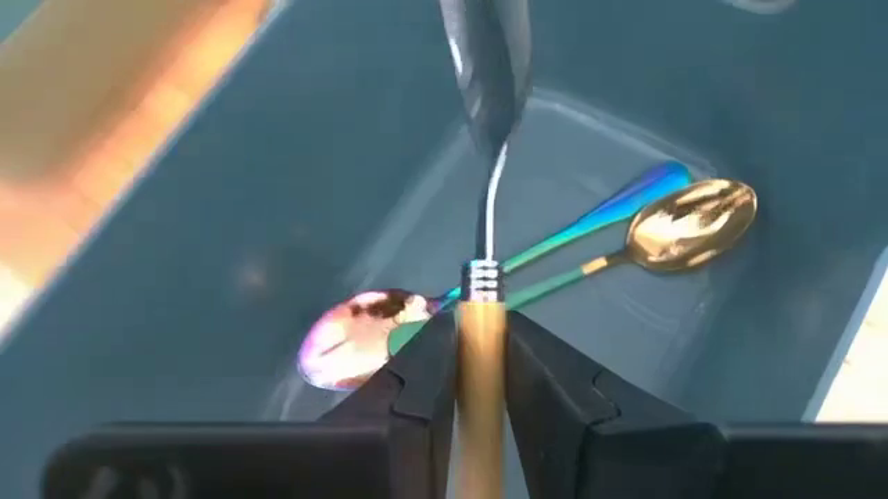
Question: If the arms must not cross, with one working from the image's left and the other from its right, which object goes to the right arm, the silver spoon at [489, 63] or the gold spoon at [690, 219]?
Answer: The gold spoon

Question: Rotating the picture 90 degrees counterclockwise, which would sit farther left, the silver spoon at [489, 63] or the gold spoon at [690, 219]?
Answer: The silver spoon

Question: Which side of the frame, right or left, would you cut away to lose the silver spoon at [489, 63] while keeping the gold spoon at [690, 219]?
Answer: Left

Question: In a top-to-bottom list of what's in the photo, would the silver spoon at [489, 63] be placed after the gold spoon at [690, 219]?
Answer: No

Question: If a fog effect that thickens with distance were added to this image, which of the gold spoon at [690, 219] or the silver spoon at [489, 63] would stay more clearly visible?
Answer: The silver spoon

